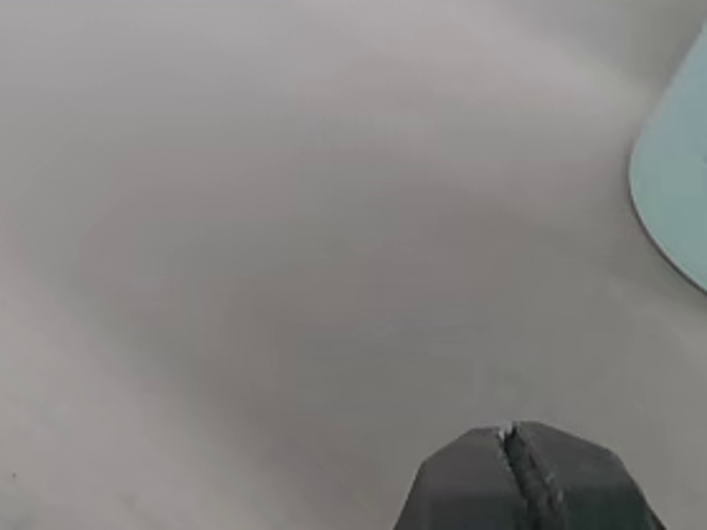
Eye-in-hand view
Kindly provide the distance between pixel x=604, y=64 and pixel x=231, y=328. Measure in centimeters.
About 14 centimeters.
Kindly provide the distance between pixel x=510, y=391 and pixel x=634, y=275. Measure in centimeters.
About 5 centimeters.
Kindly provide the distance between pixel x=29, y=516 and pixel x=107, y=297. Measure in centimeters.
About 5 centimeters.
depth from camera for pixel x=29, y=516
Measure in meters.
About 0.16 meters.
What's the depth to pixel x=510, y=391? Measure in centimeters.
About 19 centimeters.
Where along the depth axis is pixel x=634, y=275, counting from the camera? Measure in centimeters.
About 22 centimeters.
